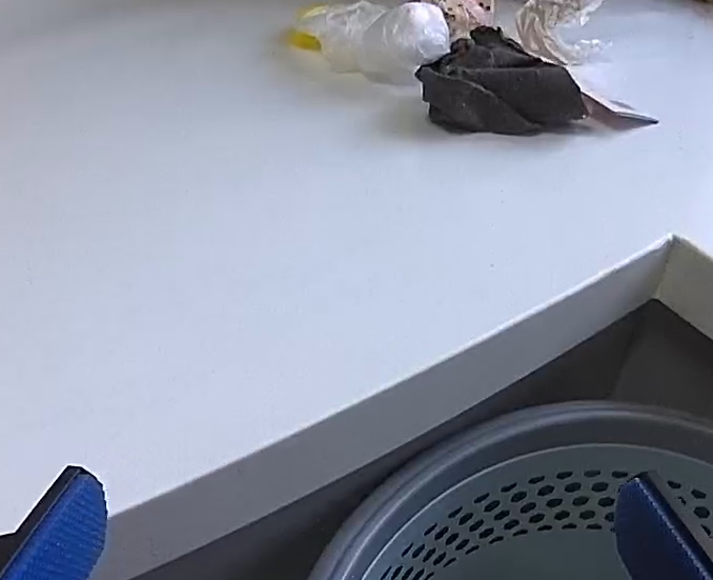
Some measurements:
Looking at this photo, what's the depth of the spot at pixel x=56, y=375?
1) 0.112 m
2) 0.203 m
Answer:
2) 0.203 m
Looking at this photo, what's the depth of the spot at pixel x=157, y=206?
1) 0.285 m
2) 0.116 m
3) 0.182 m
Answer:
1) 0.285 m
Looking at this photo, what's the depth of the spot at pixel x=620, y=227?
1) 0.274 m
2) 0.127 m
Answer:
1) 0.274 m
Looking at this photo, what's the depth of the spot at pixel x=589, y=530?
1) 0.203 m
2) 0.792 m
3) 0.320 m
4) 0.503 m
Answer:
3) 0.320 m
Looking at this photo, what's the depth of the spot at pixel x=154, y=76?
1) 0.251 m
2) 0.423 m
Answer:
2) 0.423 m
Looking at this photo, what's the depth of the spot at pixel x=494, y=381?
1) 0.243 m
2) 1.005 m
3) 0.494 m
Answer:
1) 0.243 m
